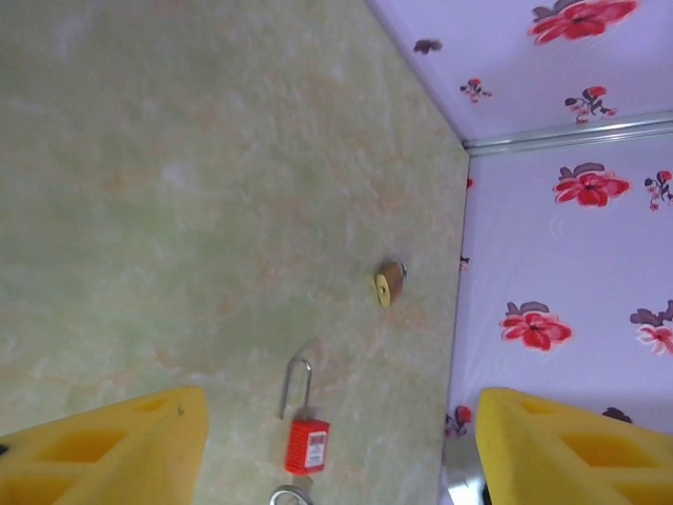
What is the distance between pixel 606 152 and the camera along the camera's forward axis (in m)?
0.749

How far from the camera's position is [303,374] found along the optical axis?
0.412m

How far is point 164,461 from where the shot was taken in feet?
0.243

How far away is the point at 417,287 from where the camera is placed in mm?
644

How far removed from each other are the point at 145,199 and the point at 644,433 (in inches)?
11.03

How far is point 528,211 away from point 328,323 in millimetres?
545

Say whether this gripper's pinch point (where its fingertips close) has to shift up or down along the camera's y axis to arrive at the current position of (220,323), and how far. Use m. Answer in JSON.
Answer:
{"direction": "down", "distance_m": 0.027}

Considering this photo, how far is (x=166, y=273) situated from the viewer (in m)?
0.288

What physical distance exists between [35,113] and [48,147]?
0.061 feet

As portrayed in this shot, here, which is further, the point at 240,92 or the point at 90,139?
the point at 240,92

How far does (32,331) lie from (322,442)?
0.912 feet

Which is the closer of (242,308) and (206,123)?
(206,123)

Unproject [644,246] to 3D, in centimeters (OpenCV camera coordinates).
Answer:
(51.8, -0.9, 68.9)

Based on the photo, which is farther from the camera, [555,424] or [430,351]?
[430,351]

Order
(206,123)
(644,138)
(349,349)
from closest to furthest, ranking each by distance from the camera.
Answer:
1. (206,123)
2. (349,349)
3. (644,138)

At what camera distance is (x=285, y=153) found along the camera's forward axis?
388 mm

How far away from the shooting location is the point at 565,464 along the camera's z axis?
0.061 m

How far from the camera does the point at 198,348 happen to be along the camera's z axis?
0.309m

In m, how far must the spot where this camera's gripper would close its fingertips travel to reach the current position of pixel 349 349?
0.396

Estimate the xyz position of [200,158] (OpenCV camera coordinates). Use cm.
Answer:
(-10.2, -7.1, 31.0)

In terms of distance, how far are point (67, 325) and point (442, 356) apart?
62.2cm

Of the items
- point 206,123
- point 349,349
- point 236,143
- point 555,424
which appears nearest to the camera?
point 555,424

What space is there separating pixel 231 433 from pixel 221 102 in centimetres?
26.7

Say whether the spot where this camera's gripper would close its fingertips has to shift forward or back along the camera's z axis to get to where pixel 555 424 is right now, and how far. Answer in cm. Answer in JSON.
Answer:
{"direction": "back", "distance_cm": 2.4}

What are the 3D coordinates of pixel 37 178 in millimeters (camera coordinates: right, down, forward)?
(-163, -40, 223)

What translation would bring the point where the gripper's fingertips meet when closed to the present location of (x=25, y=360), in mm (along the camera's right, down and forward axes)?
(-168, 28, 124)

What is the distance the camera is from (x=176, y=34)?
292 millimetres
